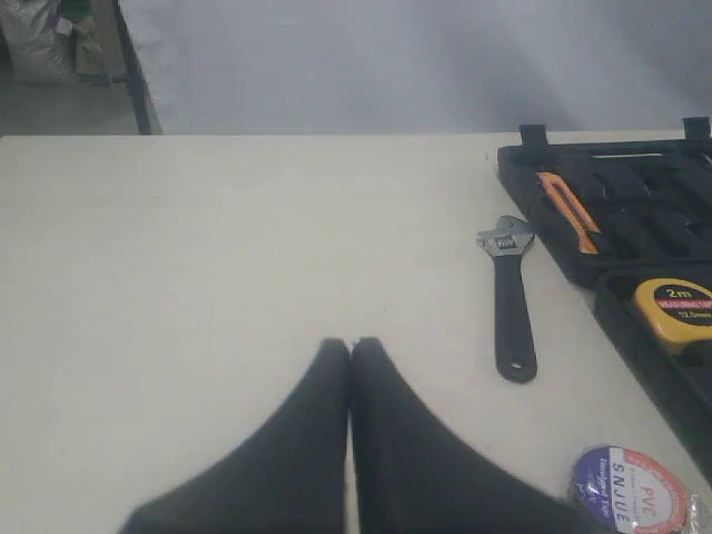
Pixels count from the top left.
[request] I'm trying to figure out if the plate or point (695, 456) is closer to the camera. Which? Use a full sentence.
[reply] I can't answer that: there isn't a plate in the photo.
[request] Find a wrench. Give the pixel, then the depth in meters.
[reply] (512, 302), 0.38 meters
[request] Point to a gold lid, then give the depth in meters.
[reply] I can't find the gold lid in this picture.
[request] how far is it point (150, 257) to point (285, 195)
Tell me briefly.
[reply] The estimated distance from point (285, 195) to point (150, 257) is 0.13 meters.
[request] Check which of point (257, 263) and point (583, 412) is farther from the camera. Use a full sentence.
[reply] Of point (257, 263) and point (583, 412), the more remote from the camera is point (257, 263).
